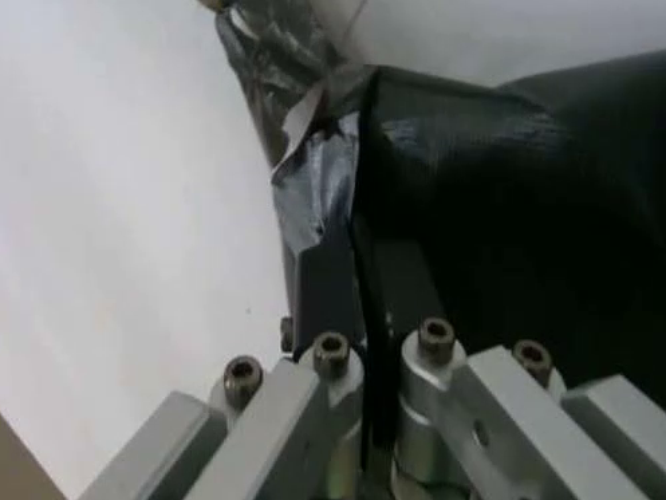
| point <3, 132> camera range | 31 centimetres |
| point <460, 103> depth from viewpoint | 12 centimetres |
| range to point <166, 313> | 30 centimetres |
